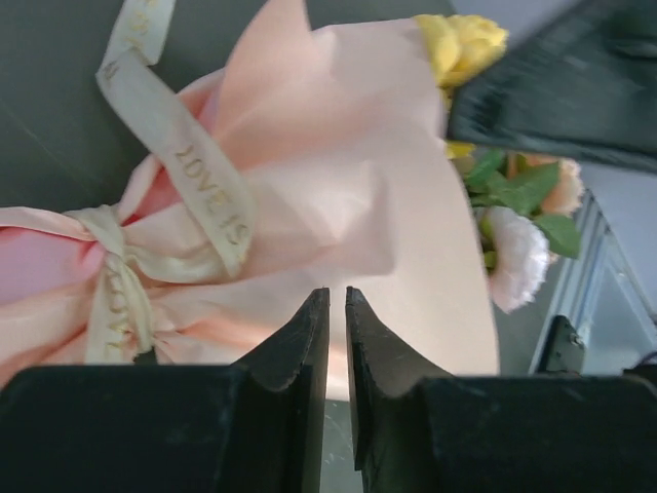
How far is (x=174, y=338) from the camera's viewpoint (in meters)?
0.170

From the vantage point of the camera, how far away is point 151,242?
0.162m

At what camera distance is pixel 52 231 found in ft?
0.475

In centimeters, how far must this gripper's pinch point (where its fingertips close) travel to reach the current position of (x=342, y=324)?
2.7

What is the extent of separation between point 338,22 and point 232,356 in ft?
0.897

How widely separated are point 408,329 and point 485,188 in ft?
0.520

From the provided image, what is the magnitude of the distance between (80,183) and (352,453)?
0.236m

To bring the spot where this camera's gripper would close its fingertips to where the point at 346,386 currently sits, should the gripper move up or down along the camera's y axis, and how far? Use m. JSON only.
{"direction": "down", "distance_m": 0.050}

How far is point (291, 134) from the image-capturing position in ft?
0.641

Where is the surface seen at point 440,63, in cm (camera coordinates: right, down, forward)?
(6.1, -10.4, 22.5)

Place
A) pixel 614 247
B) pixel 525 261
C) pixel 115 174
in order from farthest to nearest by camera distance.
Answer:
pixel 614 247 > pixel 525 261 > pixel 115 174

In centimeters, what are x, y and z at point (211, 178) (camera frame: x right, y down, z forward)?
(-5.0, -2.8, 16.5)

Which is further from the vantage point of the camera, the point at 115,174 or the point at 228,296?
the point at 115,174

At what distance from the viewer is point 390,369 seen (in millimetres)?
77

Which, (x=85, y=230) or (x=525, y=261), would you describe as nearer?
(x=85, y=230)

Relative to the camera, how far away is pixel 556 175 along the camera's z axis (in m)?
0.317

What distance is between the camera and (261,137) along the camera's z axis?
0.189m

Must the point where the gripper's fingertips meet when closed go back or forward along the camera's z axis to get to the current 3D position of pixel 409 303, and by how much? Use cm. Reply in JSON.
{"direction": "forward", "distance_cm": 2.8}

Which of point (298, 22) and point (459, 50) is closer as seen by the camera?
point (298, 22)

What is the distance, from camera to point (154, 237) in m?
0.162

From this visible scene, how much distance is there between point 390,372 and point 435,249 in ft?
0.375

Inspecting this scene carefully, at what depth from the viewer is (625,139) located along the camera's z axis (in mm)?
90

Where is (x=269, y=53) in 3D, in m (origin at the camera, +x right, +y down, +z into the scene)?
(-0.030, -0.091, 0.187)

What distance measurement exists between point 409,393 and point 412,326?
143 mm

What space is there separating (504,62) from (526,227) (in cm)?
20.1

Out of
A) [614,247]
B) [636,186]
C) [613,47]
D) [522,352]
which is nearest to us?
[613,47]

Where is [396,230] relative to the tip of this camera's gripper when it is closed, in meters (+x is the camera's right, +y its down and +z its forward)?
(0.026, -0.026, 0.025)
